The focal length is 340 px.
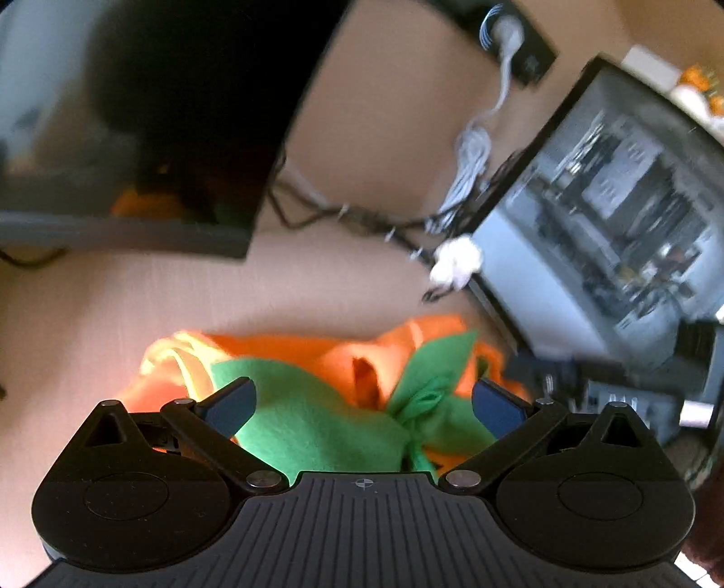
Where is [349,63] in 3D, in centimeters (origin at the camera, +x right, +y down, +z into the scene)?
(-1.7, -24.4, 29.7)

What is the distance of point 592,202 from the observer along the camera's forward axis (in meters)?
0.348

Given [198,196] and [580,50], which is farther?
[580,50]

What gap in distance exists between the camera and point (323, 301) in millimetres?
307

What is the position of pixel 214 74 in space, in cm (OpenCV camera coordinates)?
(-6.2, -9.0, 10.7)

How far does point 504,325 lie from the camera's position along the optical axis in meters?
0.425

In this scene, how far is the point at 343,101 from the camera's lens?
331 millimetres

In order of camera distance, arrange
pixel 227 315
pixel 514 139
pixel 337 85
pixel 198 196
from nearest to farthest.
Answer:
pixel 198 196, pixel 227 315, pixel 337 85, pixel 514 139

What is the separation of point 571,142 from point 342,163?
0.310m

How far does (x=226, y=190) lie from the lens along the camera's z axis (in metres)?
0.144

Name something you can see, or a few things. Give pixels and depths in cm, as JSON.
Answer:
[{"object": "pale wooden bench", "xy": [136, 308], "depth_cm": 19.8}]

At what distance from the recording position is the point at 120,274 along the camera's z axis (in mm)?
205

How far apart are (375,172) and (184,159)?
326 mm

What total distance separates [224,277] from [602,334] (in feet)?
1.357

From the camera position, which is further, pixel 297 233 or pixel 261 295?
pixel 297 233

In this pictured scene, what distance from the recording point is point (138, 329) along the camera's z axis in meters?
0.189

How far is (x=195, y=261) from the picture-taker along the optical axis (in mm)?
256

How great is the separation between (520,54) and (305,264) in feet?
1.274
